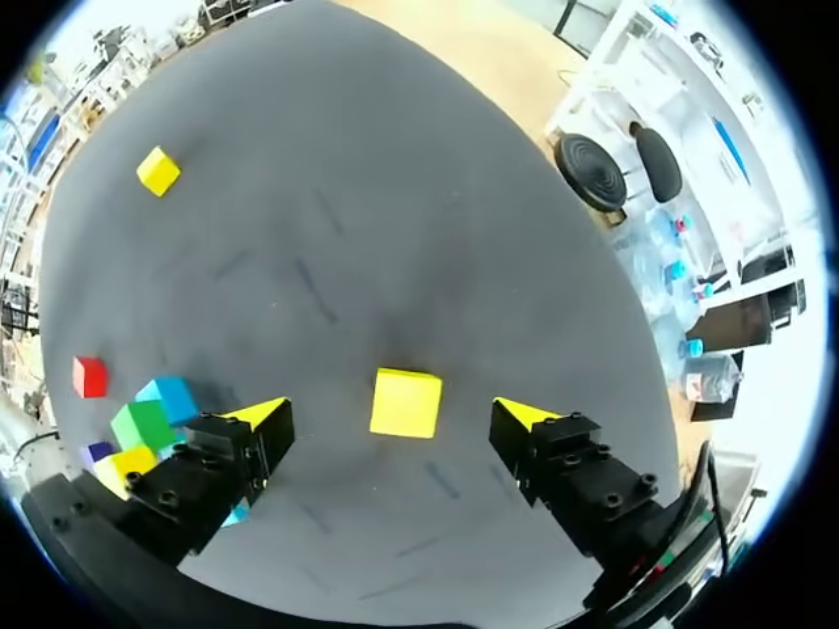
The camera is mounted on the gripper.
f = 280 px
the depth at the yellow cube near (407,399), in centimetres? The yellow cube near (407,399) sits about 12.6 centimetres away.
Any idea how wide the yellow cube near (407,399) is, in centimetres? It's about 3.1 centimetres across.
